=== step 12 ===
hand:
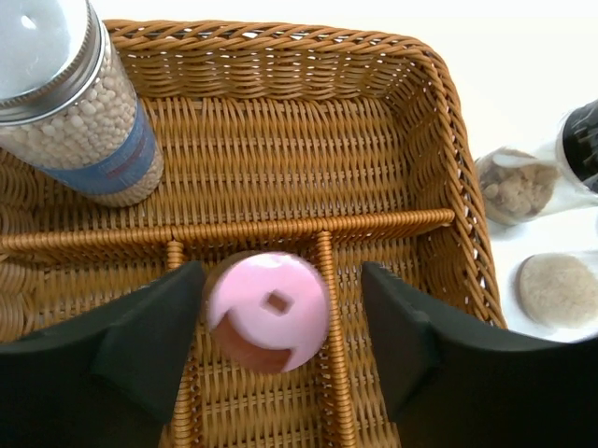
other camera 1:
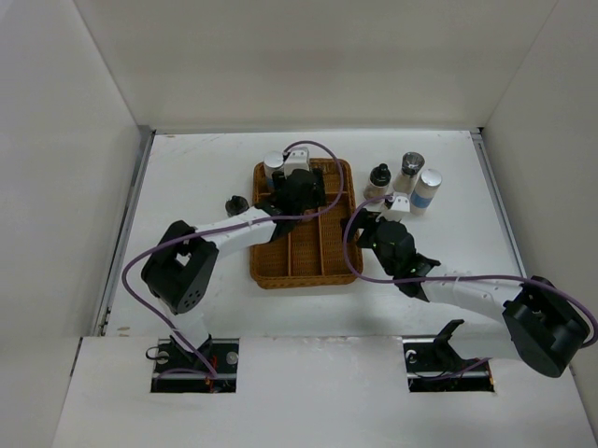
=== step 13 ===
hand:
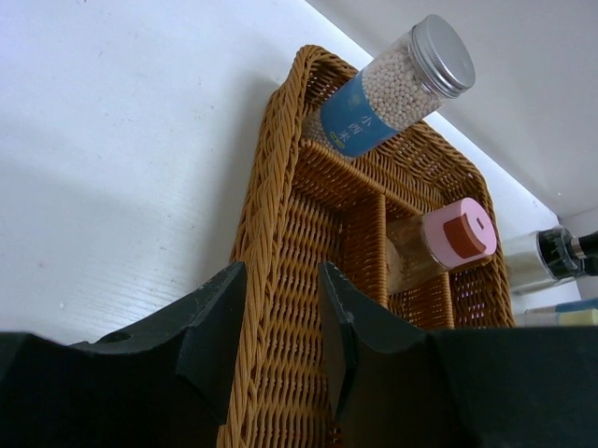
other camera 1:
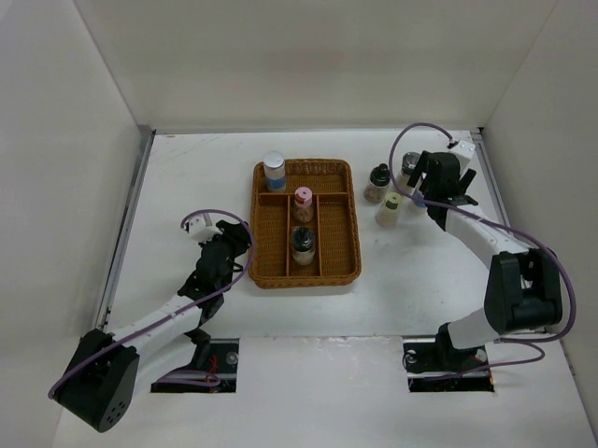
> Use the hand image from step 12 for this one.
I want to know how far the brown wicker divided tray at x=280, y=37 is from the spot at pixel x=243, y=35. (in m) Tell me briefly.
Around 0.023 metres.
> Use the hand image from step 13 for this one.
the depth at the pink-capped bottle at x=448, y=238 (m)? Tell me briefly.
Somewhere near 0.269 metres.
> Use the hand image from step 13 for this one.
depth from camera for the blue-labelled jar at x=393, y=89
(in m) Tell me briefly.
Depth: 0.260 metres.
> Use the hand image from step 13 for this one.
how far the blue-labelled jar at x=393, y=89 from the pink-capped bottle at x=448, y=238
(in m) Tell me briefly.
Looks like 0.116 metres.
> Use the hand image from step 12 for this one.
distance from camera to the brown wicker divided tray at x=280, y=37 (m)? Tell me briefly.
0.228 metres, roughly.
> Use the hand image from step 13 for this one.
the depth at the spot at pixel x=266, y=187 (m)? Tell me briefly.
Roughly 0.255 metres from the viewpoint.
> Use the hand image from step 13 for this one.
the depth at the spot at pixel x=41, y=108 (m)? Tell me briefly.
I'd say 0.229 metres.
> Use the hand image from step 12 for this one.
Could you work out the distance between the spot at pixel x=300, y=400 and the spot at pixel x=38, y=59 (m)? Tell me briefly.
Roughly 0.226 metres.
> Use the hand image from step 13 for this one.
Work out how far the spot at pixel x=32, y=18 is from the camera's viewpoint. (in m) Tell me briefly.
0.247 metres from the camera.
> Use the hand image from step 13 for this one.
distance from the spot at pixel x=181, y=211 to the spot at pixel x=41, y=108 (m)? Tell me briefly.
About 0.107 metres, straight-line.
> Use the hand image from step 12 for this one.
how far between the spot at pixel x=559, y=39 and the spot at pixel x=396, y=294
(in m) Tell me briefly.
0.400 metres
